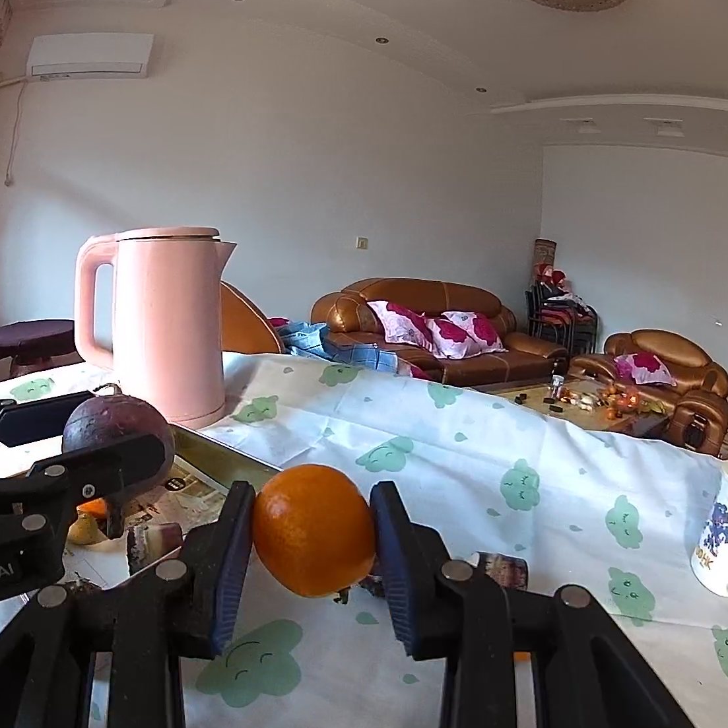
The orange at x=313, y=530 is approximately three centimetres in width.
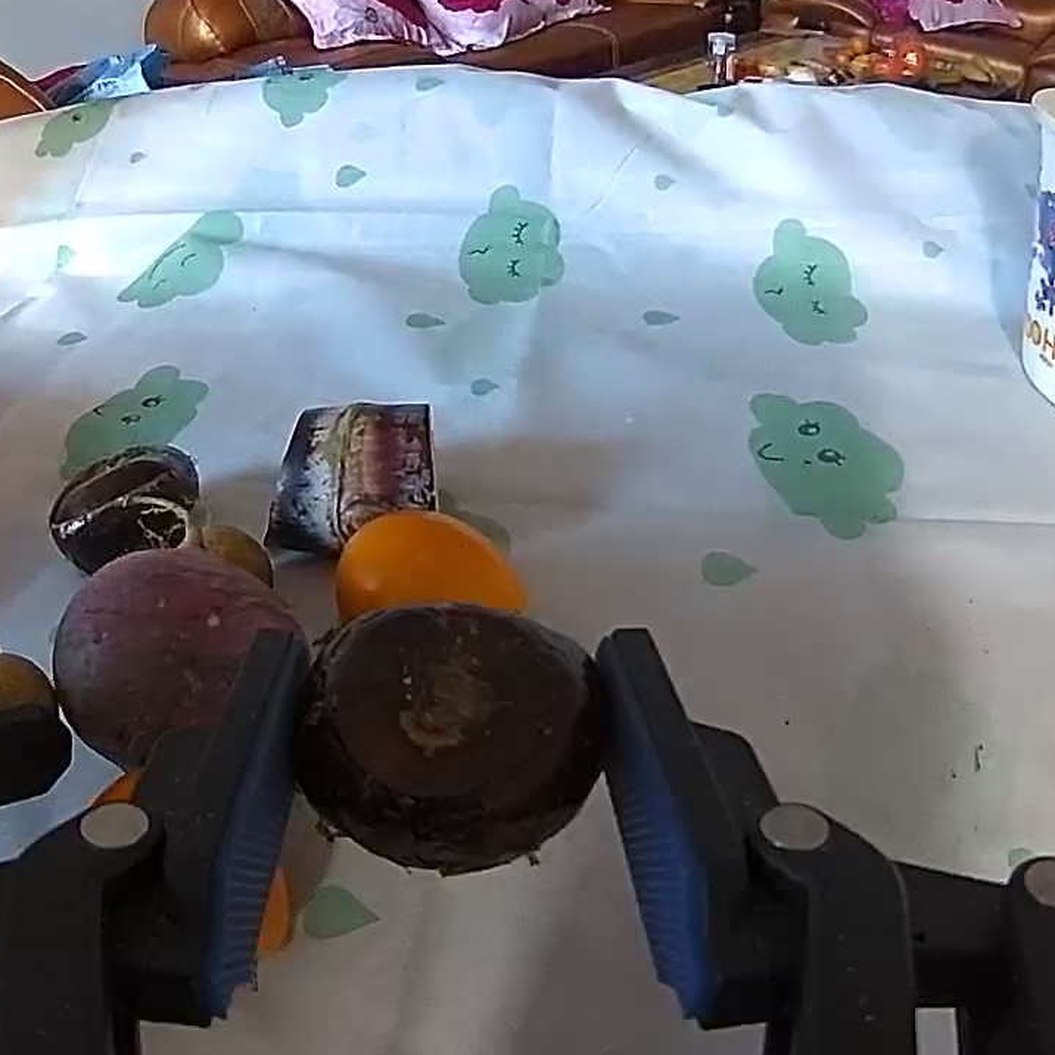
The dark brown round fruit at x=454, y=725 is approximately four centimetres in width.
